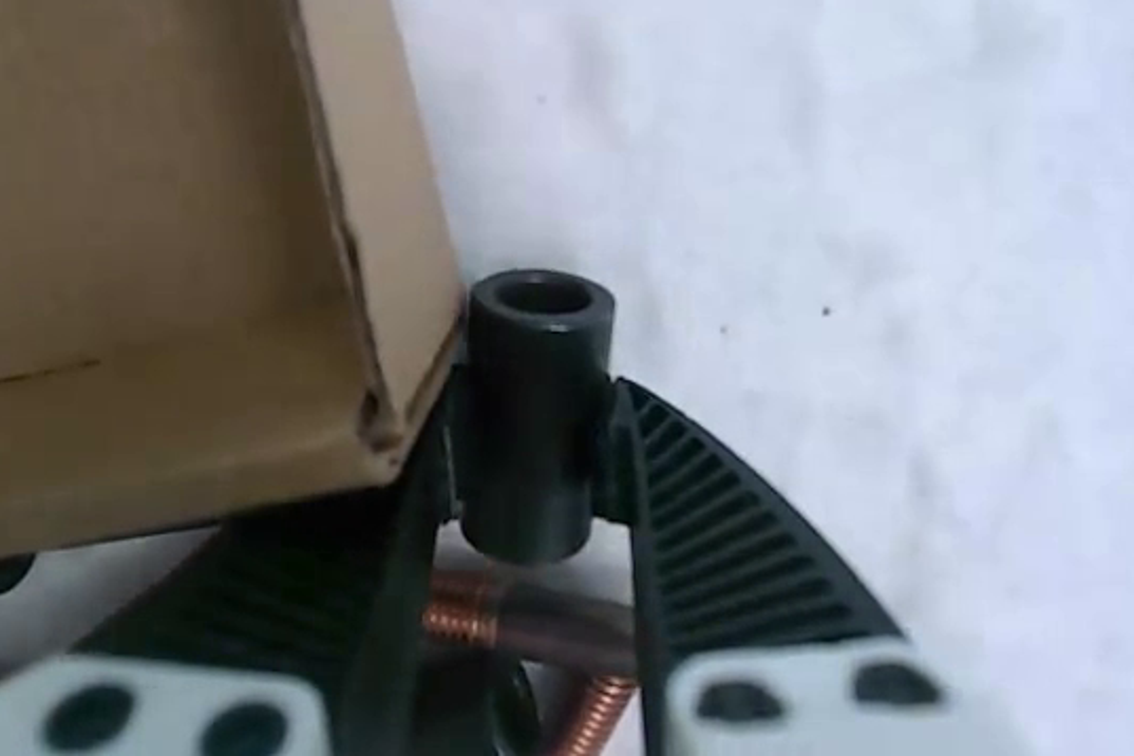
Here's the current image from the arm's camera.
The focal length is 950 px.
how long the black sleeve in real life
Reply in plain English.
The estimated length of the black sleeve is 0.038 meters.
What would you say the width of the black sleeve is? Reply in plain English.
Edge to edge, the black sleeve spans 0.019 meters.
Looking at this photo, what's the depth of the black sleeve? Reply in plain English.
The black sleeve appears at a camera distance of 0.114 meters.
